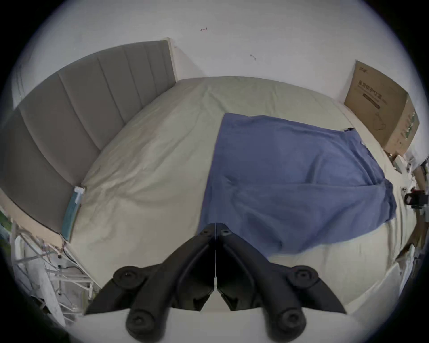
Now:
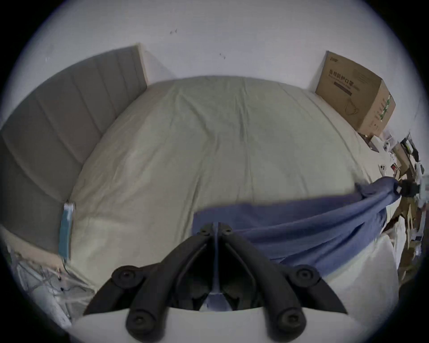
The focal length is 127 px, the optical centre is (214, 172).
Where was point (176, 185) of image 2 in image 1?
[194, 180]
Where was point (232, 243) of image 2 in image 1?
on the gripper
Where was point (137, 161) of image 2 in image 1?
[157, 151]
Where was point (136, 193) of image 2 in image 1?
[150, 184]
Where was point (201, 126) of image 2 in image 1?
[228, 123]
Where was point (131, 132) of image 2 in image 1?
[155, 122]
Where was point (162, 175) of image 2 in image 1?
[180, 168]
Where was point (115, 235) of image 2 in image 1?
[120, 224]
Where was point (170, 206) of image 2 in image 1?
[184, 203]
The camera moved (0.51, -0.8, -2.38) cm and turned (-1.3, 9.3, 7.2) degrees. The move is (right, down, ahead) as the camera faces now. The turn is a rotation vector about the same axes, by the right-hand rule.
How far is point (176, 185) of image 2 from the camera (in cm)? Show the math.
Match in image 1: (194, 180)
Lens distortion: small
Without the rotation = (194, 180) rotated by (1.3, -9.3, -7.2) degrees = (173, 181)
Shift in y = 181 − 185 = -4 px, too small to triangulate
Depth by eye ≈ 24.5 cm
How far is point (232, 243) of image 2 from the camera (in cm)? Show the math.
Match in image 1: it moves with the camera, so can't triangulate
Depth by eye ≈ 7.4 cm
